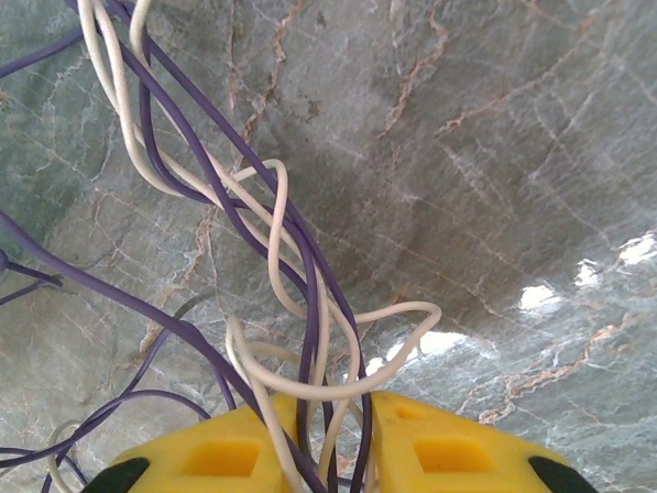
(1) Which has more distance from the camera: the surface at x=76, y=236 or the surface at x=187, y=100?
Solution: surface at x=76, y=236
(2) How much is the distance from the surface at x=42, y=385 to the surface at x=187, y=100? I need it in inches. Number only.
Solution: 5.3
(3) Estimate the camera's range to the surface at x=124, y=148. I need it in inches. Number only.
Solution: 4.2
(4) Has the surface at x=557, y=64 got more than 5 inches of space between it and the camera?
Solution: no
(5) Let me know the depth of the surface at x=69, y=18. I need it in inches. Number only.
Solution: 3.8
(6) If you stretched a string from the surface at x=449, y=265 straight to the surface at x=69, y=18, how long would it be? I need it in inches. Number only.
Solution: 4.0
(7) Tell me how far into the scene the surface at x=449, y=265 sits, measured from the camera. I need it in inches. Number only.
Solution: 3.7
